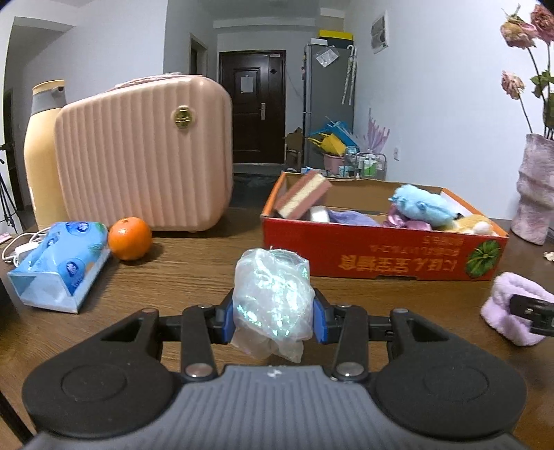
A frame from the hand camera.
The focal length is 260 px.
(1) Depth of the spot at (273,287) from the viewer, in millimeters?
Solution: Around 129 mm.
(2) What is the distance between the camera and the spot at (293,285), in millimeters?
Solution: Around 131 mm.
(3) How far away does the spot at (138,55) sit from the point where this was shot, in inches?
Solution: Around 75.9 in.
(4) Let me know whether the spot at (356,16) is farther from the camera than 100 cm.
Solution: Yes.
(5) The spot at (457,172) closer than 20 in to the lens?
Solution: No.
